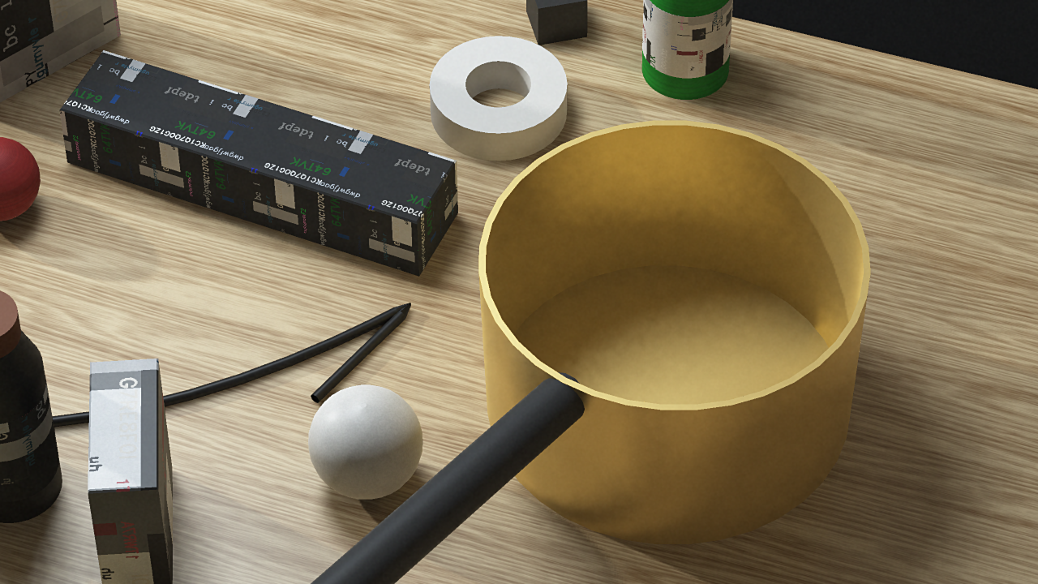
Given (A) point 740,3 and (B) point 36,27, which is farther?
(A) point 740,3

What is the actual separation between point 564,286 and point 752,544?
0.168m

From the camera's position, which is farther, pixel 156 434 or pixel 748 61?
pixel 748 61

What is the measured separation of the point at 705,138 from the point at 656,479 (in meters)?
0.170

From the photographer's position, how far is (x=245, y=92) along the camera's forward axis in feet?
5.609

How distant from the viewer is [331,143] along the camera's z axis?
1.633 m

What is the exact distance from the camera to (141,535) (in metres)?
1.468

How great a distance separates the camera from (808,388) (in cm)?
147.1

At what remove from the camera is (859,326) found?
1.492m

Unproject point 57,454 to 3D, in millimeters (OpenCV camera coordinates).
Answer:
(-203, 72, 1530)

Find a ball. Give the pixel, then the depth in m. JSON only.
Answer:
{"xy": [365, 442], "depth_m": 1.503}

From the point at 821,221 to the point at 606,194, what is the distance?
102 mm

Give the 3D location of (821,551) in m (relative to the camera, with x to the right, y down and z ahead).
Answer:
(0.132, 0.113, 1.519)

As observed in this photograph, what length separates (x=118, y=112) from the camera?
5.407 ft

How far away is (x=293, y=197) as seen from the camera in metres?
1.624

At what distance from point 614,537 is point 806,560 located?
8.5 cm

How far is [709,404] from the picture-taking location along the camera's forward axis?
1.451 meters

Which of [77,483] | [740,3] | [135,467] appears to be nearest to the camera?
[135,467]

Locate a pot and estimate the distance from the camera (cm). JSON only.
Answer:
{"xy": [656, 318], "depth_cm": 160.4}
